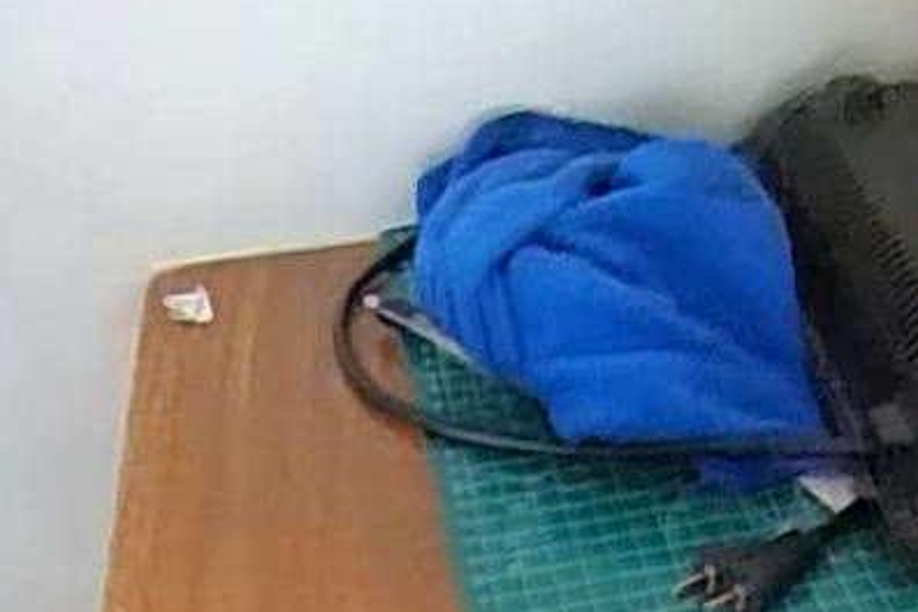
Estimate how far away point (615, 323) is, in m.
0.550
